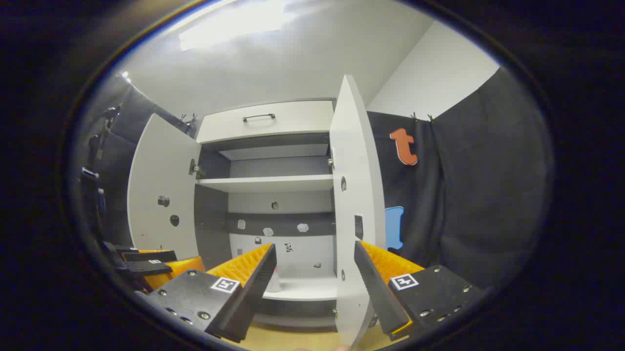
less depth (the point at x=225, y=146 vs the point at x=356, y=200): The point at x=356, y=200.
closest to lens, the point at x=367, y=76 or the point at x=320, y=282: The point at x=320, y=282.
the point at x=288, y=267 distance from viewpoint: 63.3 cm.
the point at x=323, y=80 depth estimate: 138.1 cm.
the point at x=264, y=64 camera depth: 107.6 cm.
